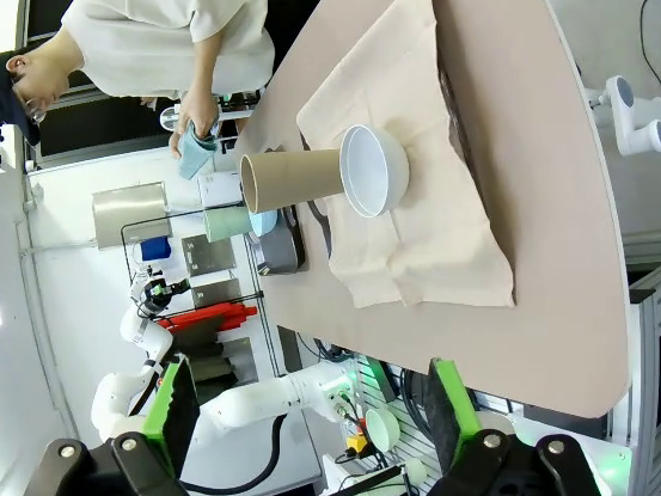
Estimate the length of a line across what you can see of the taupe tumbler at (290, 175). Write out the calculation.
True size ~ 7.1 cm
Edge pixels: (288, 152), (294, 203)
Size in the image = sqrt((294 - 288)**2 + (203 - 152)**2) = 51 px
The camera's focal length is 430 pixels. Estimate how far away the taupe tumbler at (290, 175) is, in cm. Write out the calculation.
Distance from the camera = focal length * true size / size in the image = 430 * 7.1 / 51 = 59.9 cm
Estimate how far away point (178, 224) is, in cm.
454.6
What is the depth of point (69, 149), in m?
4.150
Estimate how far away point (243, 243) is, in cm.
478.9
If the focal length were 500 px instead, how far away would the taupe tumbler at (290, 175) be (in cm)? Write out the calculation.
Distance from the camera = focal length * true size / size in the image = 500 * 7.1 / 51 = 69.6 cm
